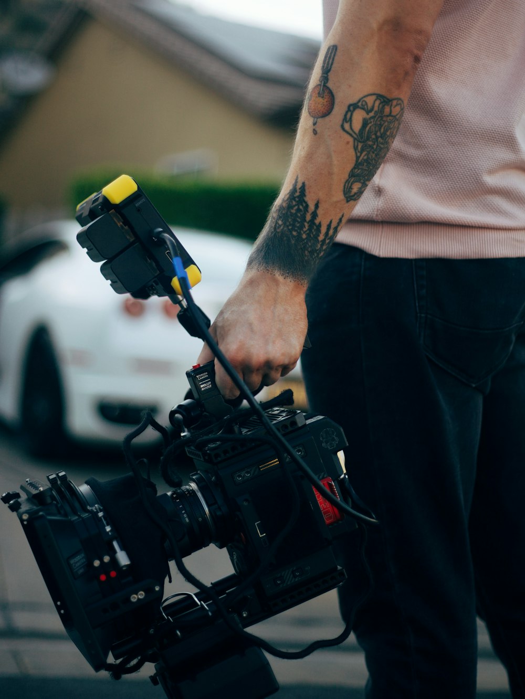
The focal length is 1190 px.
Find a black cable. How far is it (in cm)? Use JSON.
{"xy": [262, 415], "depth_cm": 107.7}
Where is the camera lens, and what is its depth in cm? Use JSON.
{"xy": [196, 515], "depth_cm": 113.0}
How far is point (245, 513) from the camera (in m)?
1.117
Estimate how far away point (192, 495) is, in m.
1.142
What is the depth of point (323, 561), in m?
1.138
